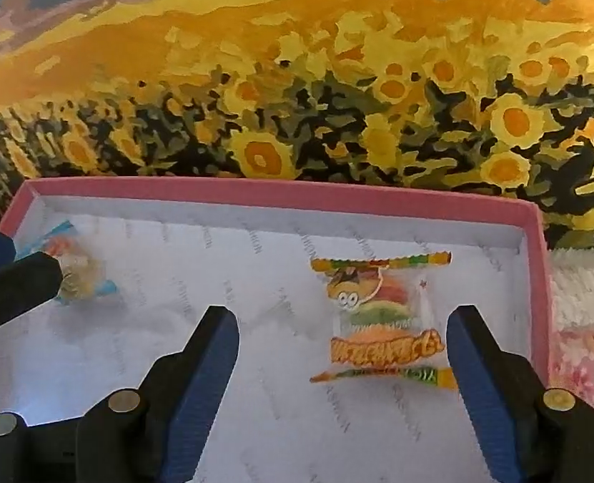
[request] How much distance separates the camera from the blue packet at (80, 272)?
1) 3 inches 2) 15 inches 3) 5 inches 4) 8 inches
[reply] 4
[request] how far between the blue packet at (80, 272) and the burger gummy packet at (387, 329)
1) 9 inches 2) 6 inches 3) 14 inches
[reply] 2
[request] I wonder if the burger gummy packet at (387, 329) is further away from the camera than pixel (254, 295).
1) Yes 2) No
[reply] 2
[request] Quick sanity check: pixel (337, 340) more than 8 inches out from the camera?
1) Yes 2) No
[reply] 2
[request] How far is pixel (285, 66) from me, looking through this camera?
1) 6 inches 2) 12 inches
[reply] 1
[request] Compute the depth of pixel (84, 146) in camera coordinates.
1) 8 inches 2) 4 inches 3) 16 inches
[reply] 1
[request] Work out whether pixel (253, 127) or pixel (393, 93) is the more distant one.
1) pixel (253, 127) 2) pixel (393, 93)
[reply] 1
